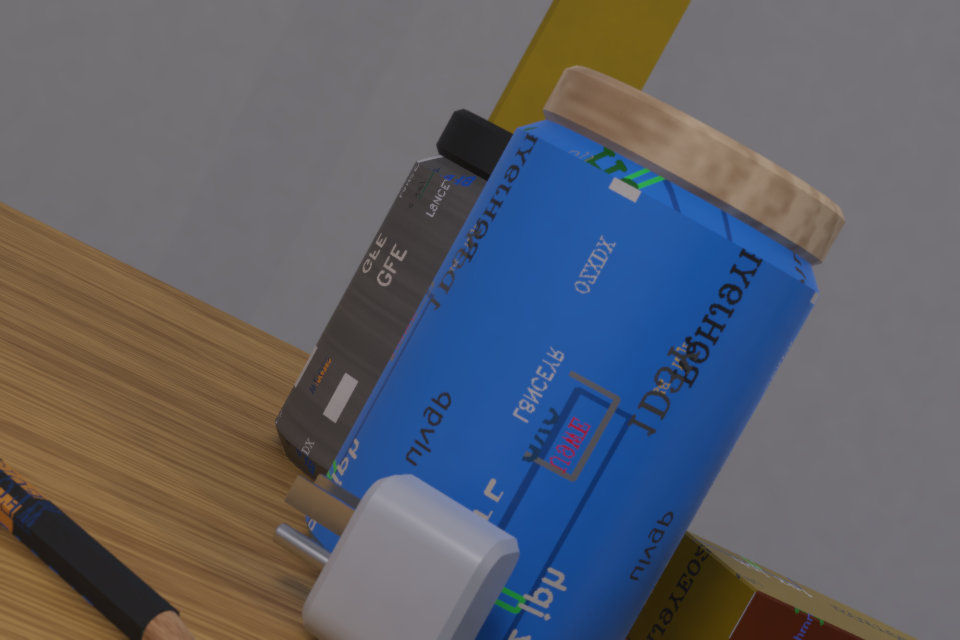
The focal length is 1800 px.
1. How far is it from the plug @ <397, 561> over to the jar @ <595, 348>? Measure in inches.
2.8 in
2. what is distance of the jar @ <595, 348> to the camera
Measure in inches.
15.7 in
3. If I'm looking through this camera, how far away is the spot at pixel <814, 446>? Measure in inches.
198.7 in
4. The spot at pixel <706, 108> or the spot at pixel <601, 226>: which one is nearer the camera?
the spot at pixel <601, 226>
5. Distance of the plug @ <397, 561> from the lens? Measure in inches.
14.2 in
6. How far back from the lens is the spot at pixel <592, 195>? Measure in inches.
15.7 in
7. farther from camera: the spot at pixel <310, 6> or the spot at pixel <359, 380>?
the spot at pixel <310, 6>
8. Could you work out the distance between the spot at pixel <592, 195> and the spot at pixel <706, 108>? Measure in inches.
165.1 in
